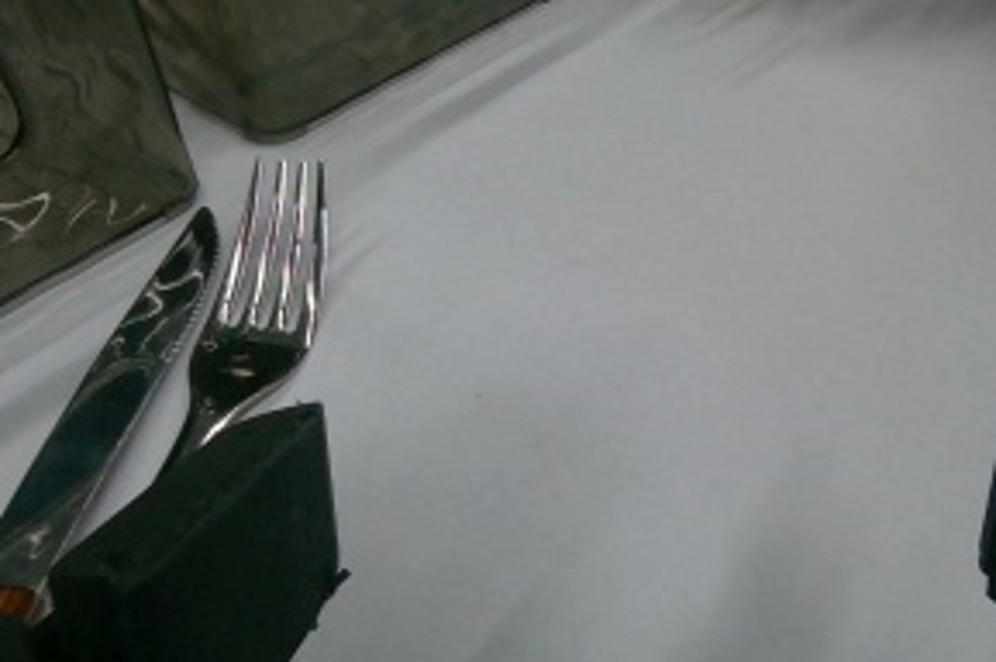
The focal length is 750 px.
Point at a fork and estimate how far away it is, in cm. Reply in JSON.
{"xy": [260, 329], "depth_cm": 17.0}
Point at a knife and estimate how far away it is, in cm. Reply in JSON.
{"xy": [1, 587], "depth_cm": 12.0}
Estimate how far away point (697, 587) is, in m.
0.143
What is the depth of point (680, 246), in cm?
20.7
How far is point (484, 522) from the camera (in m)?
0.147
